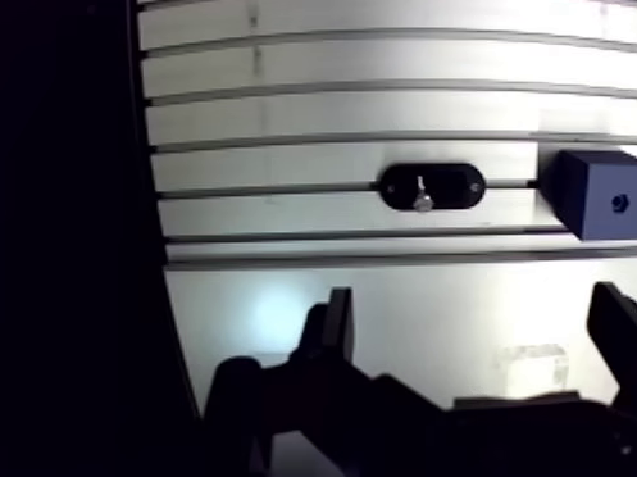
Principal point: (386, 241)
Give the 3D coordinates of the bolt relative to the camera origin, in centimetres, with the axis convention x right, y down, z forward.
(3.4, -4.2, 44.5)
